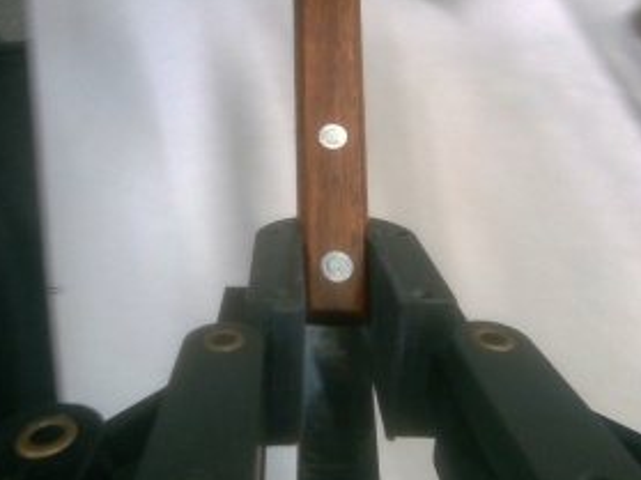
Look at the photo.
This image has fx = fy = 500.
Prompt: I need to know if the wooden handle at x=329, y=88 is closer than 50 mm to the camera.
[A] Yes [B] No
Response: [B]

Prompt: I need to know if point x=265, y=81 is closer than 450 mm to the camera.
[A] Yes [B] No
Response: [A]

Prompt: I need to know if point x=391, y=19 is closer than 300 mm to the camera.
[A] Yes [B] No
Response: [A]

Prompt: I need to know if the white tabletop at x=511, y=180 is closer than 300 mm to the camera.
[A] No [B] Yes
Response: [B]

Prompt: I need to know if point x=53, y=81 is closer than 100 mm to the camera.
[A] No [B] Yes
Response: [A]

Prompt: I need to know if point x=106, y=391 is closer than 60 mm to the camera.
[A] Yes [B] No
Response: [B]

